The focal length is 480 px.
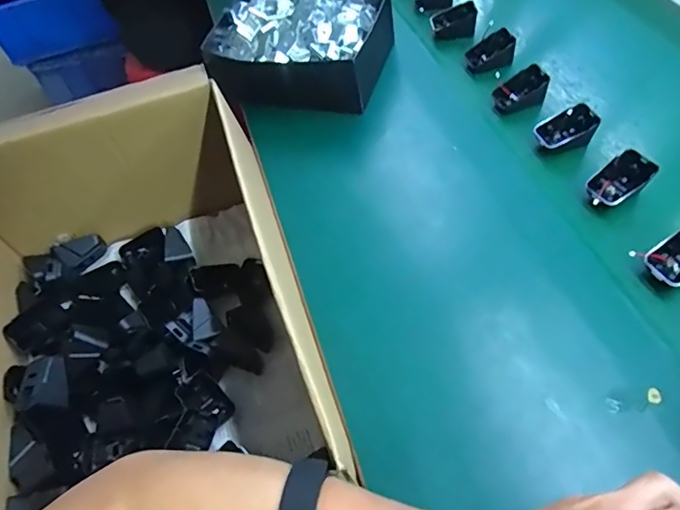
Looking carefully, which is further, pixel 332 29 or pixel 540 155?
pixel 332 29

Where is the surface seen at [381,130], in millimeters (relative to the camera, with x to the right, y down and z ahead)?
(57, -167, 657)

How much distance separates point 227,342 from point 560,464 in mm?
419

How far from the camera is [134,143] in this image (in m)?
0.649

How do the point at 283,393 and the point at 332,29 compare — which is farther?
the point at 332,29

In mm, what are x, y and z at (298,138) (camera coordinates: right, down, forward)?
(-56, -159, 669)

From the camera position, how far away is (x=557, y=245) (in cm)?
52.3

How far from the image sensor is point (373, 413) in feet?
1.484

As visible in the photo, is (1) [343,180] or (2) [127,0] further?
(2) [127,0]

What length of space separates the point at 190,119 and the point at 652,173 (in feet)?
1.837

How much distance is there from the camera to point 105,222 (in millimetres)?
733

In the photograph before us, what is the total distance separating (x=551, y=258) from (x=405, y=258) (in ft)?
0.516

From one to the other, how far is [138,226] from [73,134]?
17.9 cm

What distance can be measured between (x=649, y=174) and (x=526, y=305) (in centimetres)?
20.8

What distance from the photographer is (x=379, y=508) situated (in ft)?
0.924

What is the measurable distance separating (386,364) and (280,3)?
1.768 ft

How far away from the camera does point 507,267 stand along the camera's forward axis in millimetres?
515

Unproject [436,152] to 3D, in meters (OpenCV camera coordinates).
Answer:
(0.124, -0.131, 0.620)

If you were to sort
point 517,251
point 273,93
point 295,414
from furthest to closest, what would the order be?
1. point 273,93
2. point 295,414
3. point 517,251

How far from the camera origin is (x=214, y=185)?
2.430 ft

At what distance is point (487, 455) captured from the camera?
39.9 centimetres

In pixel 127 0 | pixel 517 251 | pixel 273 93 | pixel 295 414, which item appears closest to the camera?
pixel 517 251

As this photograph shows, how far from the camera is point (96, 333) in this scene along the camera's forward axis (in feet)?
1.978
